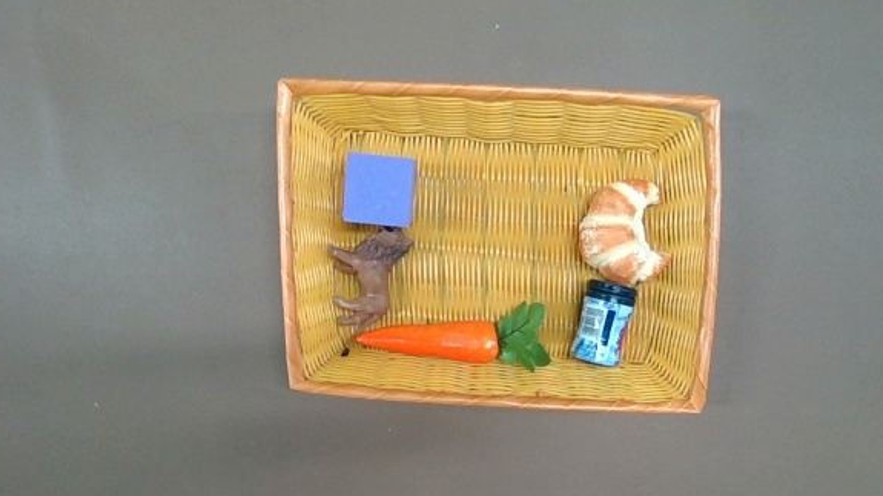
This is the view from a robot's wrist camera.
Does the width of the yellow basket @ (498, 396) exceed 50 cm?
nope
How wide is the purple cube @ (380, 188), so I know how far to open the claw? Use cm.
6.4 cm
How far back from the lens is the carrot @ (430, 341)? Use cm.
58.8 cm
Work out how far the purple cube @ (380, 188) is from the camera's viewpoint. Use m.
0.533 m
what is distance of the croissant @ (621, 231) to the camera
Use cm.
55.1 cm
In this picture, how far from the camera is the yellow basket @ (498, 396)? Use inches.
22.1 in
